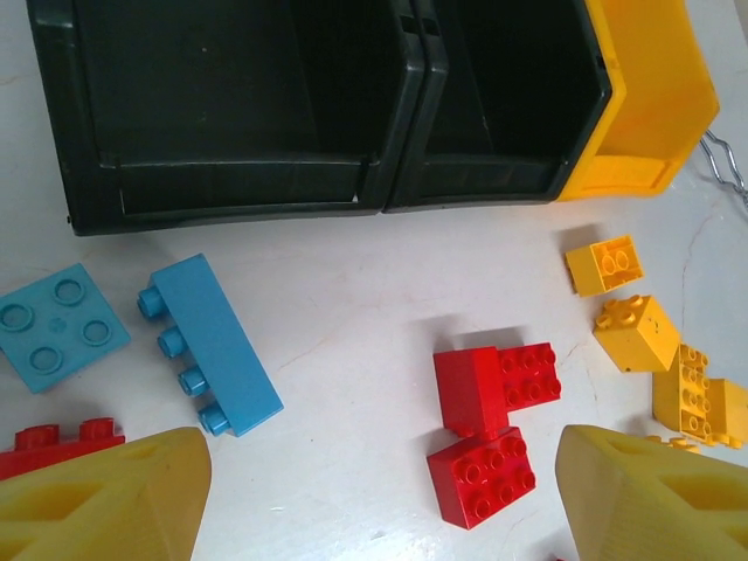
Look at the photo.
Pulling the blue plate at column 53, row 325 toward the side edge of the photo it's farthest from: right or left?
right
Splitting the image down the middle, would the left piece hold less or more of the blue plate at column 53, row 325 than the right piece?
more
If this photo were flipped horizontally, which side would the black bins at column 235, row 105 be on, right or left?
right
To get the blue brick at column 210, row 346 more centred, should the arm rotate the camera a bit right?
no
